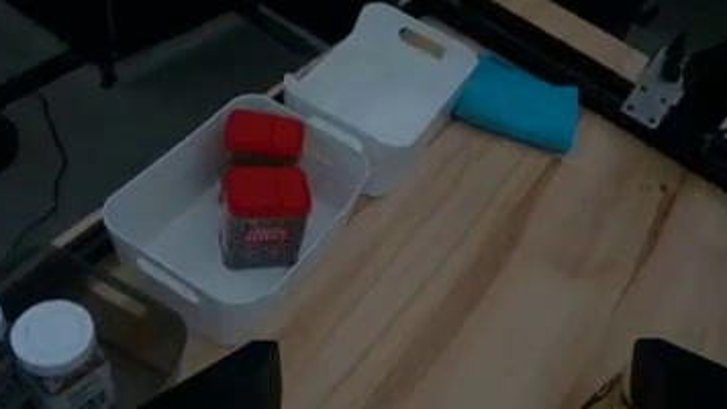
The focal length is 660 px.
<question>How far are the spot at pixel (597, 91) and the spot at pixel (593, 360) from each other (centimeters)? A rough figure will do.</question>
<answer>40 cm.</answer>
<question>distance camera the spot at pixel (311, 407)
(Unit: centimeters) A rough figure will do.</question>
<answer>51 cm.</answer>
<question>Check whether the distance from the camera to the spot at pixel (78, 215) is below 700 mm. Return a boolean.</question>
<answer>False</answer>
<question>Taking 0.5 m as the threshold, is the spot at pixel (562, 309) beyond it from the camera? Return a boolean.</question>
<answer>True</answer>
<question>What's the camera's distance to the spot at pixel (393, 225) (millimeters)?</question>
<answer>650 mm.</answer>
